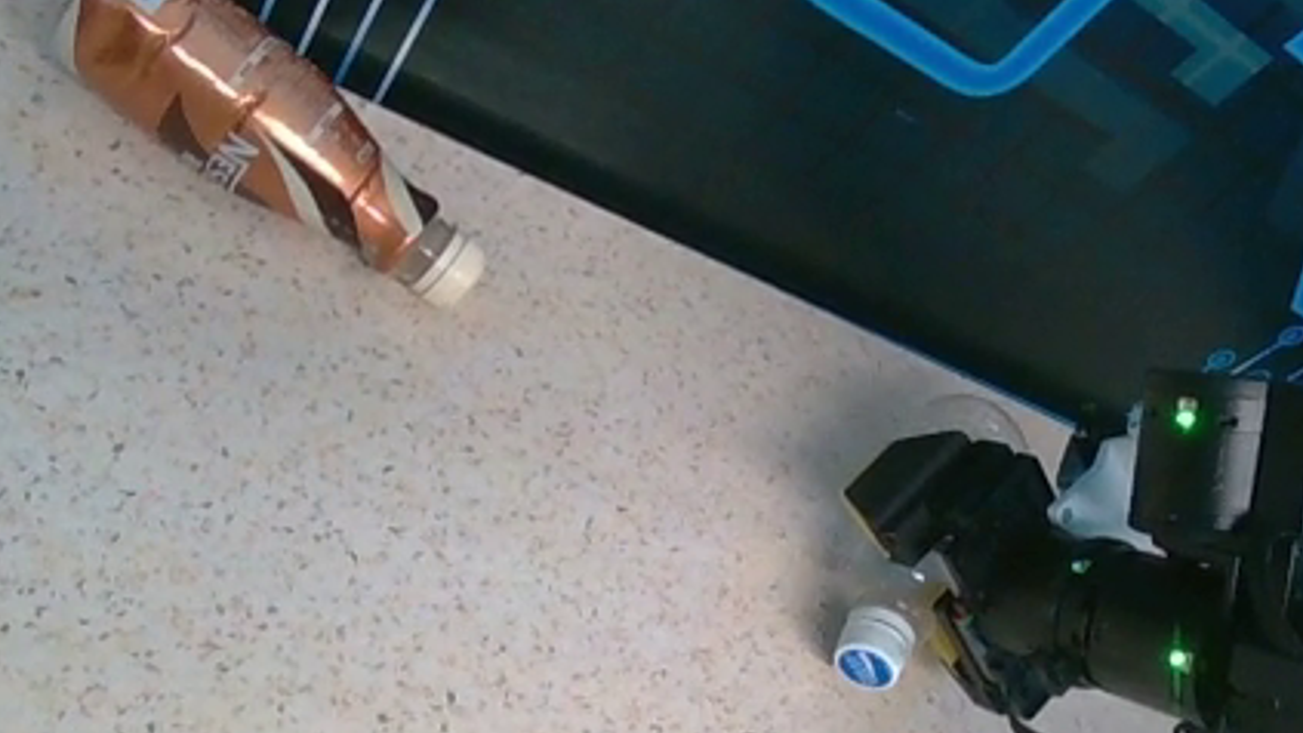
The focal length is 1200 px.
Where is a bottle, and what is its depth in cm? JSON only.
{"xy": [183, 63], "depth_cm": 41.2}
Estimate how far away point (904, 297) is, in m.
0.682
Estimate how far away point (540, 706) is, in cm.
45.0
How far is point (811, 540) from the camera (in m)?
0.579
